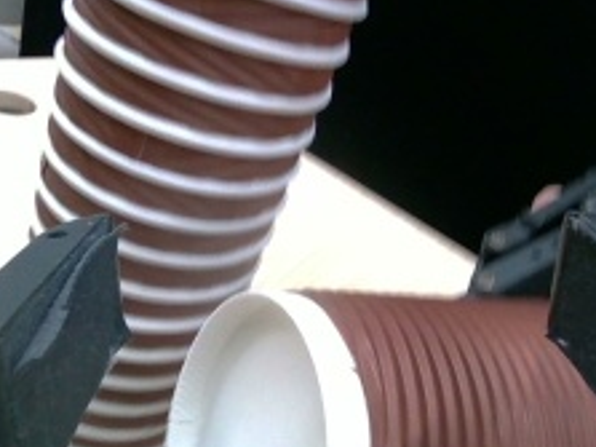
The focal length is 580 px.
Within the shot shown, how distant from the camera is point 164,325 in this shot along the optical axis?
20.0 centimetres

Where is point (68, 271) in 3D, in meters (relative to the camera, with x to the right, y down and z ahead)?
(-0.032, 0.007, 0.081)

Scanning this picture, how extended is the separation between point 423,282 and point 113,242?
44.7 centimetres

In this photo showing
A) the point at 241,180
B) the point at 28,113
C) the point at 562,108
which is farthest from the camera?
the point at 562,108

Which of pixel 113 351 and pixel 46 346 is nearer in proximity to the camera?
pixel 46 346

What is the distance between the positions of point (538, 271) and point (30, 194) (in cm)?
34.4

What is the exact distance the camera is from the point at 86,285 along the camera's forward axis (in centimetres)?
8.4

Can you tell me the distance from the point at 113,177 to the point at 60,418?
106 mm

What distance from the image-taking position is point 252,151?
0.171m

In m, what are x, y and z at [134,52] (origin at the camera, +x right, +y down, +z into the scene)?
(-0.044, -0.047, 0.155)

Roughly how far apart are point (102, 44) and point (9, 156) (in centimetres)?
32.7

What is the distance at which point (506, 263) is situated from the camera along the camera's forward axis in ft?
0.680

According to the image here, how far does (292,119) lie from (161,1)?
5.1 cm

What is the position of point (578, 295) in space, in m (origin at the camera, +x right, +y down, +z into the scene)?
(0.043, 0.011, 0.090)

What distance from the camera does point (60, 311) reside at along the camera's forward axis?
0.076 meters

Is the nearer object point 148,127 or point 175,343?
point 148,127

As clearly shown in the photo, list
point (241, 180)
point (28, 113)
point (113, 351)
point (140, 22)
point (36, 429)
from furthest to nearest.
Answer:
point (28, 113) > point (241, 180) > point (140, 22) > point (113, 351) > point (36, 429)

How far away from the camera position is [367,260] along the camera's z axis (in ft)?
1.659

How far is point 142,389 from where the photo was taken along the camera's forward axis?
0.704 ft

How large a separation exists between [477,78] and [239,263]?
106.8 centimetres

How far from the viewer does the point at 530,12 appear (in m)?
1.082

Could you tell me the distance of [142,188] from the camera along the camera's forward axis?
0.172 meters

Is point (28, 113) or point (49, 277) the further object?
point (28, 113)
